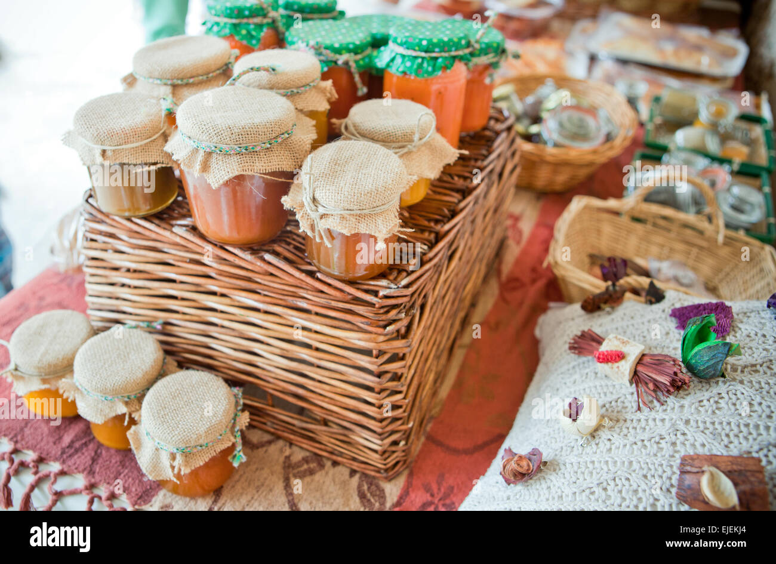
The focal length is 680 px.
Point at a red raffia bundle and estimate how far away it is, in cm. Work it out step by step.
Location: (644, 370)
Edge pixels: (572, 338), (688, 386)
Span in the image = √((688 - 572)² + (386 - 338)²) = 126 px
Real span ≈ 9.6 cm
Depth = focal length × real span / span in the image = 680 × 9.6 / 126 = 51.8 cm
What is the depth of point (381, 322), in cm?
49.4
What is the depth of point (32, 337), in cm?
59.4
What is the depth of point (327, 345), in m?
0.520
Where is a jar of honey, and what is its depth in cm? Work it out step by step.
Location: (240, 160)
Edge pixels: (235, 244), (243, 88)
Span in the image = √((243 - 235)² + (244 - 88)²) = 156 px
Real span ≈ 11.2 cm
Depth = focal length × real span / span in the image = 680 × 11.2 / 156 = 48.8 cm
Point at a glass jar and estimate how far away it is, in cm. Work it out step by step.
Location: (238, 206)
Edge pixels: (188, 205), (287, 211)
Span in the image = √((287 - 188)² + (211 - 205)²) = 99 px
Real span ≈ 7.4 cm
Depth = focal length × real span / span in the image = 680 × 7.4 / 99 = 50.8 cm
